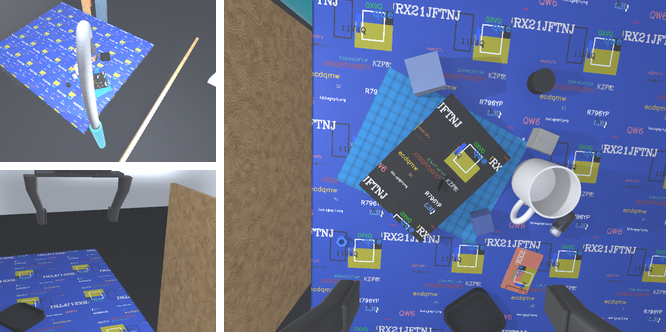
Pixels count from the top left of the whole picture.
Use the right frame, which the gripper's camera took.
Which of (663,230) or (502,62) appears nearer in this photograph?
(502,62)

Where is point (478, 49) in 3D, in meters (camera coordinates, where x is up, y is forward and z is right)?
(0.185, 0.422, 0.053)

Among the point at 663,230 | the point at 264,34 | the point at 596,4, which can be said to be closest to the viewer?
the point at 596,4

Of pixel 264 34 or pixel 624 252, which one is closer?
pixel 624 252

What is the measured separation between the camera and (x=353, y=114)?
0.43 meters

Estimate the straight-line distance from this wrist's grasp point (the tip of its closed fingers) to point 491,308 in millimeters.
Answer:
426

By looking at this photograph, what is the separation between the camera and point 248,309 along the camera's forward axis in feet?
2.57

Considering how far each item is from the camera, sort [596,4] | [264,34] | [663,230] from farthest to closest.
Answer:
1. [264,34]
2. [663,230]
3. [596,4]

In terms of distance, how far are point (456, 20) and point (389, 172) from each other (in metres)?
0.26

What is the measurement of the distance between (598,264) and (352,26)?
23.56 inches

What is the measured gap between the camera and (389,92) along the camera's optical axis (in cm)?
42.4

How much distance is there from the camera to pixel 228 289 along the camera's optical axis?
27.51 inches

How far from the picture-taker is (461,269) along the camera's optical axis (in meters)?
0.48

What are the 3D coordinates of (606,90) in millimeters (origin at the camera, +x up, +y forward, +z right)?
(128, 445, 273)

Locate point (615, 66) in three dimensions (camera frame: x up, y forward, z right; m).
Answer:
(0.166, 0.439, 0.284)

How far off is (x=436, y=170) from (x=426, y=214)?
0.08 metres

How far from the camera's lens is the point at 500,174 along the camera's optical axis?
1.502ft

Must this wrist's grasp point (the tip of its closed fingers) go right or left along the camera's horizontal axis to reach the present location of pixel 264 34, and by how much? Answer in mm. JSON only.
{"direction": "left", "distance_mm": 527}

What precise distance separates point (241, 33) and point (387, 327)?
0.78 meters

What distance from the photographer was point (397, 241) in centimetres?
46.8

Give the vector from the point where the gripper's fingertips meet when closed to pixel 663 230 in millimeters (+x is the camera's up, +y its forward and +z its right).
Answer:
(-55, 361, 407)

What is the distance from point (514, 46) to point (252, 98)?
718 millimetres

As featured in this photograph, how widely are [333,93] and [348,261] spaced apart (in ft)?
0.95

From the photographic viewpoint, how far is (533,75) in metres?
0.41

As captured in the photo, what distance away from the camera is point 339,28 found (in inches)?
15.92

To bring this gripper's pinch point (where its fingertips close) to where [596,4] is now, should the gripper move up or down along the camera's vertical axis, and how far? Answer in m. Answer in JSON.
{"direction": "up", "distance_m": 0.323}
